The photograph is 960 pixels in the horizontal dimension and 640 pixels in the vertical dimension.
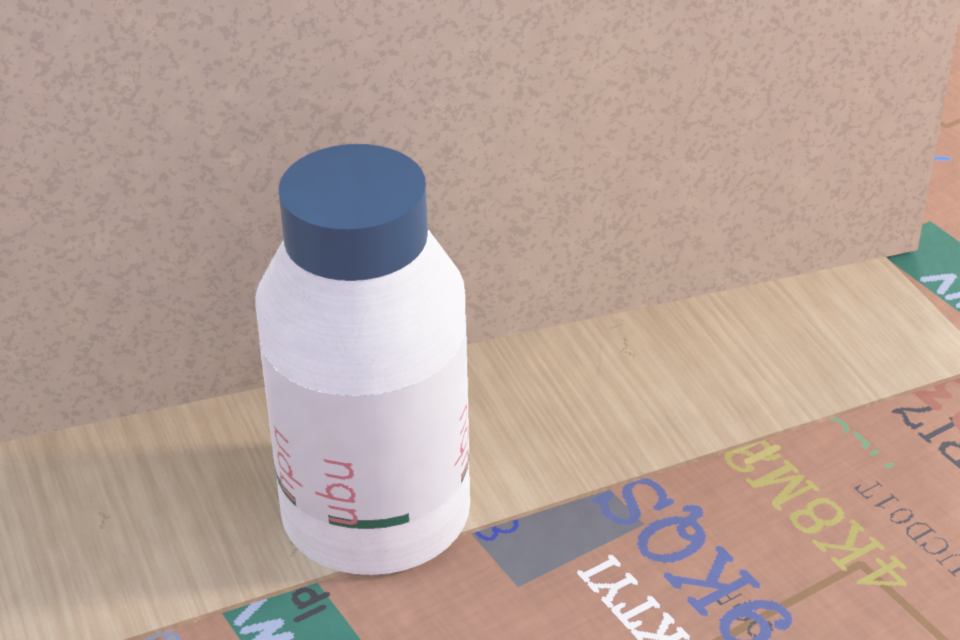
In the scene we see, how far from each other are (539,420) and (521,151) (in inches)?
2.64

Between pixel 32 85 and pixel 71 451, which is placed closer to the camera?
pixel 32 85

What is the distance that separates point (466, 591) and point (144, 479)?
8.5cm

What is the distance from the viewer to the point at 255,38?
390 millimetres

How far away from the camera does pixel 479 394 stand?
449mm

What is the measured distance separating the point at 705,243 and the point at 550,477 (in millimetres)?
83

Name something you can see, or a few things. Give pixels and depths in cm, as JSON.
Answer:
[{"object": "bottle", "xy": [364, 365], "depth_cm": 36.3}]

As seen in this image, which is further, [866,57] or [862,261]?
[862,261]

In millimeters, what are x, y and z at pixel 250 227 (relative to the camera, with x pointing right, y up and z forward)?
(-54, 22, 421)

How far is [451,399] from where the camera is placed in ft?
1.256

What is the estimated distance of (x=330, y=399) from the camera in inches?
14.54

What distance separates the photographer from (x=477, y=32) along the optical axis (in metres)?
0.406

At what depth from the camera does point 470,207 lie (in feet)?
1.432

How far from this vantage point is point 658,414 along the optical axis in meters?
0.442

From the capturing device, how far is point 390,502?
38.9 centimetres

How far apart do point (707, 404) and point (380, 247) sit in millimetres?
125

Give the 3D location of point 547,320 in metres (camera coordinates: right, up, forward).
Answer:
(0.018, 0.000, 0.467)

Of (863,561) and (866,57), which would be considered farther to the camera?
(866,57)
